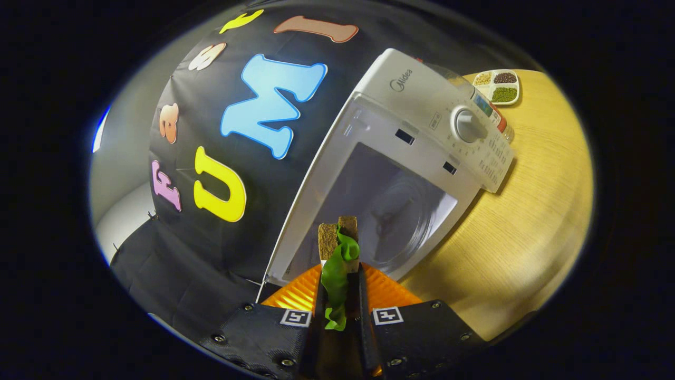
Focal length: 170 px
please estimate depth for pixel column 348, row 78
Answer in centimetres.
The camera is 38.0 centimetres from pixel column 348, row 78.
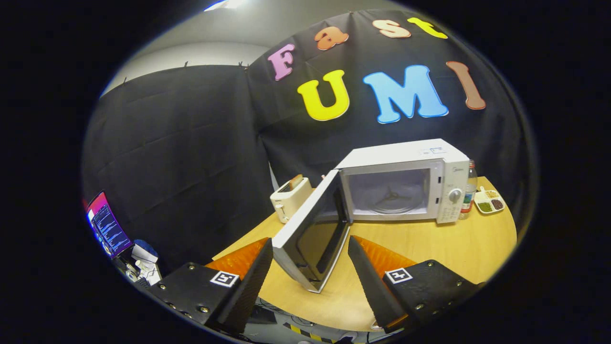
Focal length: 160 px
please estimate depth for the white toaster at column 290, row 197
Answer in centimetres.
The camera is 62.6 centimetres from the white toaster at column 290, row 197.
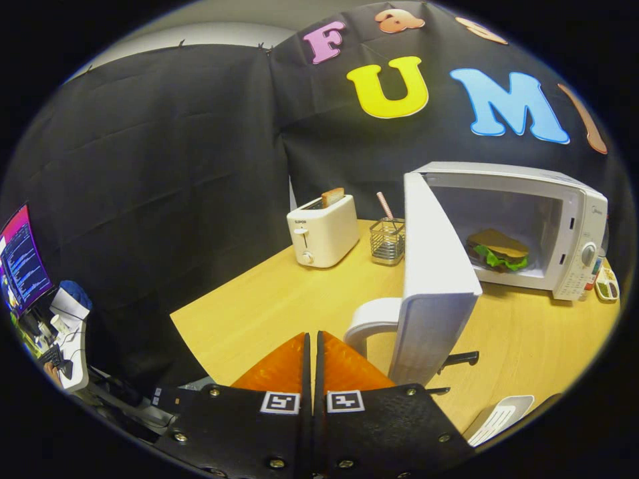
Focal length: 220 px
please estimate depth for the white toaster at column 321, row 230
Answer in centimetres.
The camera is 52.4 centimetres from the white toaster at column 321, row 230.
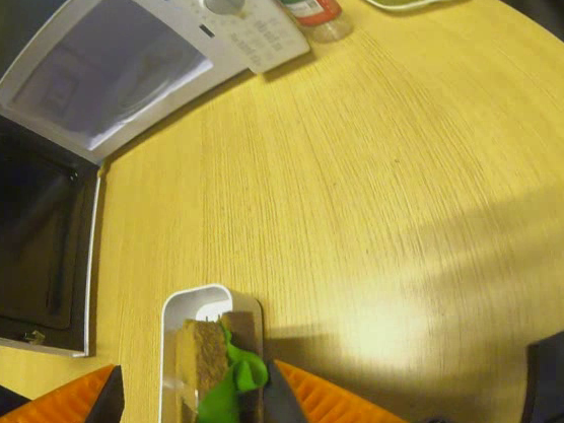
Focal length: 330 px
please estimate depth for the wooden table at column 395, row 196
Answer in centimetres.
The camera is 24.9 centimetres from the wooden table at column 395, row 196.
